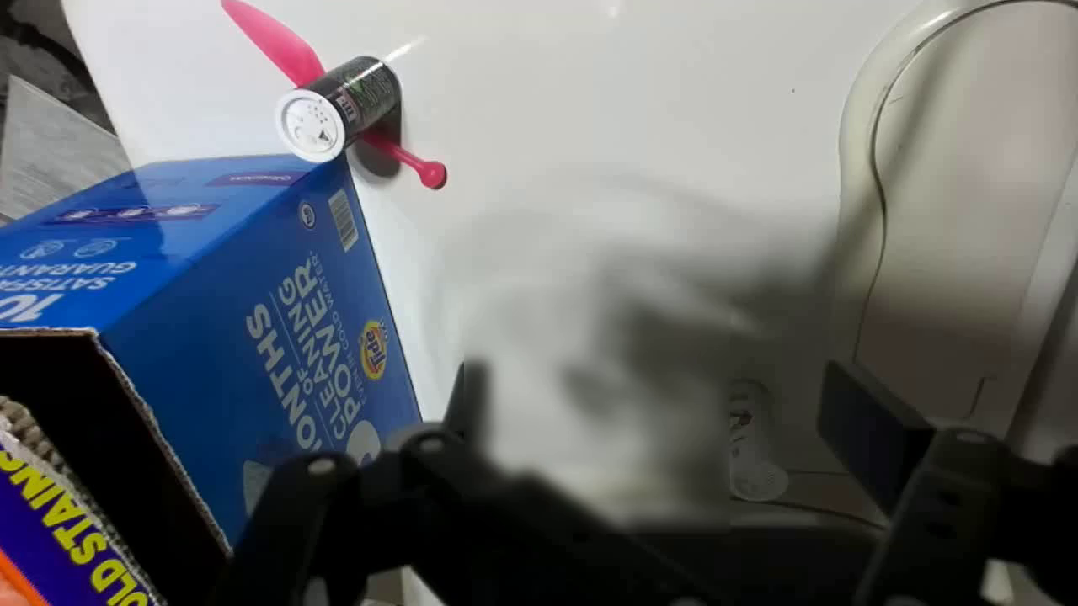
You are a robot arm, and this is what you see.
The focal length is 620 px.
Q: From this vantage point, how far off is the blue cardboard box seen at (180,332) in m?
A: 0.301 m
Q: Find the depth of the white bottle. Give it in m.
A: 0.451 m
